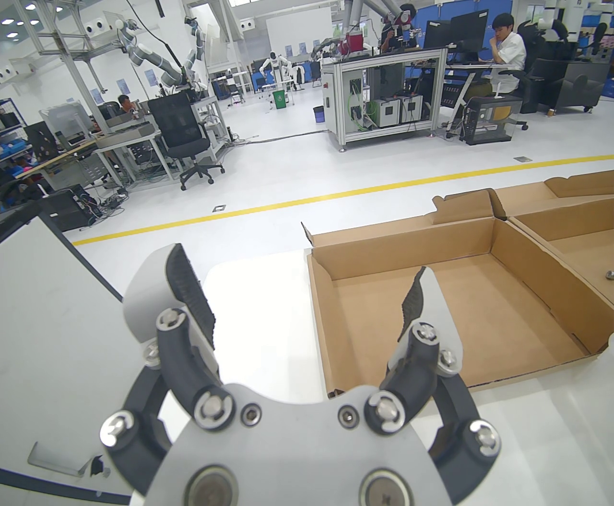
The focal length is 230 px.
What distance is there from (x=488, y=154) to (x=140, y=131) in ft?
13.31

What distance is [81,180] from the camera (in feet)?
9.44

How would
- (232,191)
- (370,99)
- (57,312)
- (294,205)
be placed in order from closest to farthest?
1. (57,312)
2. (294,205)
3. (232,191)
4. (370,99)

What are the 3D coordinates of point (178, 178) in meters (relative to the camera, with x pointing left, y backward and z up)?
(1.705, -3.191, 1.102)

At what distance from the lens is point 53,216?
251.0 cm

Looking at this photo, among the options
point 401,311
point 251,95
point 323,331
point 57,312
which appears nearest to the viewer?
point 323,331

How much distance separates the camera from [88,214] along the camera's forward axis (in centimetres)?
261.9

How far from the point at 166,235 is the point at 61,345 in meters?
1.94

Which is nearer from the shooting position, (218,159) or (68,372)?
(68,372)

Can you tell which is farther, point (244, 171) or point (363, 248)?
point (244, 171)

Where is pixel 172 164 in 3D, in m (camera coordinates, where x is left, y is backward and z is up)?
(1.923, -3.407, 1.400)

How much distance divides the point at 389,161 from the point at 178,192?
8.289ft

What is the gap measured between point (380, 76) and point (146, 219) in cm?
323.9

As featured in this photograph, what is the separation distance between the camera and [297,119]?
4432mm

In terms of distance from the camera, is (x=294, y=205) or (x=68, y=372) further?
(x=294, y=205)

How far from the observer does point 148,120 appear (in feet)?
9.97

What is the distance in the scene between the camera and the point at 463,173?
2.01 meters

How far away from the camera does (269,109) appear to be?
536.6 cm

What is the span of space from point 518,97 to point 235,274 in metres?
4.13

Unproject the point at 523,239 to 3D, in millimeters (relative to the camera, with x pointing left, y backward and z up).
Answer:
(-329, -318, 24)

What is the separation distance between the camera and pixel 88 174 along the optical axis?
3.00 metres

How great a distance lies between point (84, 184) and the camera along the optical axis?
2.92 meters

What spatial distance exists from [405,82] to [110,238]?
432.0cm
